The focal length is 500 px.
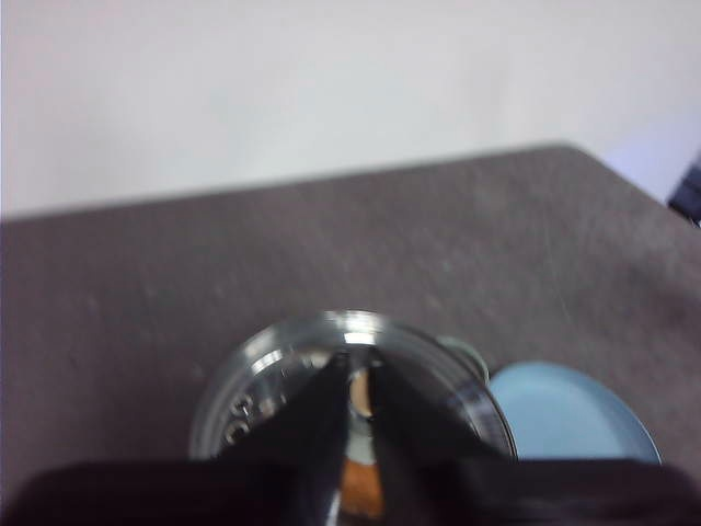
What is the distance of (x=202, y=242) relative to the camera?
69.7cm

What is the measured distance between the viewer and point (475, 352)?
2.053 feet

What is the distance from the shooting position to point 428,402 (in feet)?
0.32

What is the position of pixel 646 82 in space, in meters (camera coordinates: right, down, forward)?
(0.623, -0.392, 1.082)

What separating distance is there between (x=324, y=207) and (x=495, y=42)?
402 millimetres

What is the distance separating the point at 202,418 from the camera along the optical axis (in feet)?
1.20

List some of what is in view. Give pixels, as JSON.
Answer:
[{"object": "potato", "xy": [360, 487]}]

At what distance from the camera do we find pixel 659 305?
0.76m

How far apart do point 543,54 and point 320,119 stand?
43.3 centimetres

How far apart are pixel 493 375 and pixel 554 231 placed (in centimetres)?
36.0

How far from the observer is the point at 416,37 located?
2.537 ft

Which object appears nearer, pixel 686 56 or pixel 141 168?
pixel 141 168

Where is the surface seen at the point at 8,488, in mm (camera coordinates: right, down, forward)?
(-306, 196, 432)

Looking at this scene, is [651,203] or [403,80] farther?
[651,203]

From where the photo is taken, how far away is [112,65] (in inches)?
24.06

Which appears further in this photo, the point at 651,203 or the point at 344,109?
the point at 651,203

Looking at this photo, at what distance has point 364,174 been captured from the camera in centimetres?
90.5

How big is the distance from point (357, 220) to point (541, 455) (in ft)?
1.40
